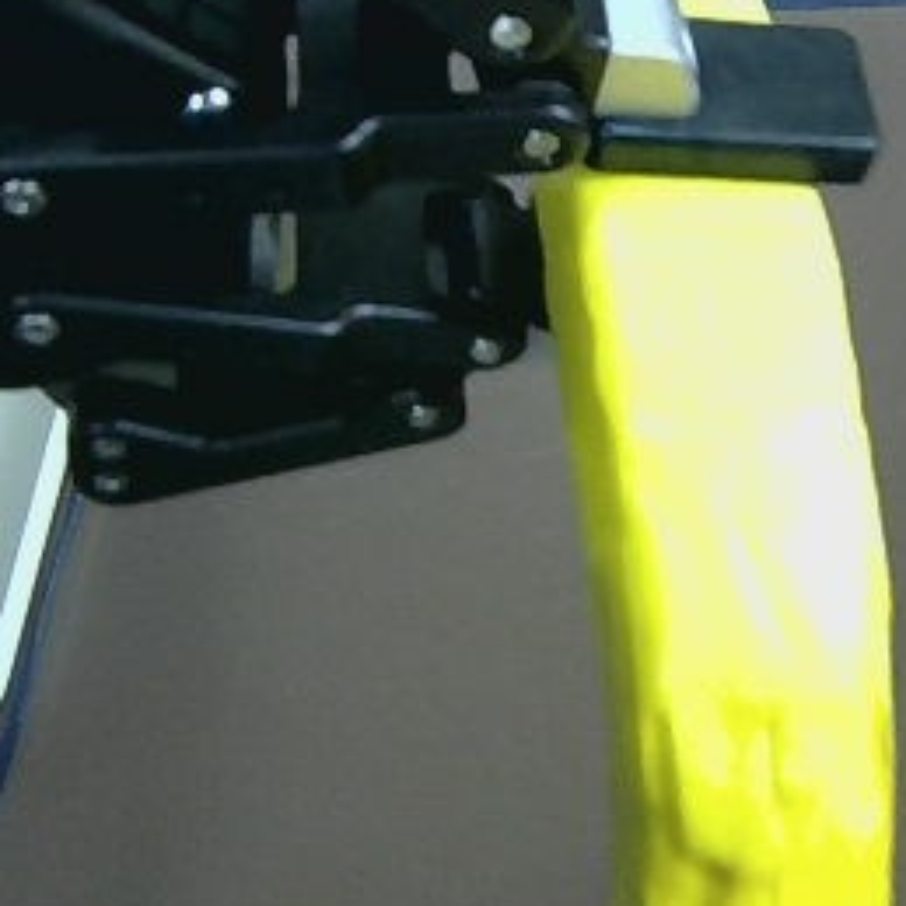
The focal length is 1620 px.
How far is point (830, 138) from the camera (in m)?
0.215
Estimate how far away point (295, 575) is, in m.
0.523
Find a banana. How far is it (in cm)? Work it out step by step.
Location: (722, 459)
Endpoints: (605, 653), (888, 634)
Size in the image = √((888 - 605)² + (653 - 634)²) = 284 px
Real size ≈ 3.6 cm
Depth = focal length × real size / size in the image = 1620 × 3.6 / 284 = 20.5 cm
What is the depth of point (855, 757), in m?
0.199
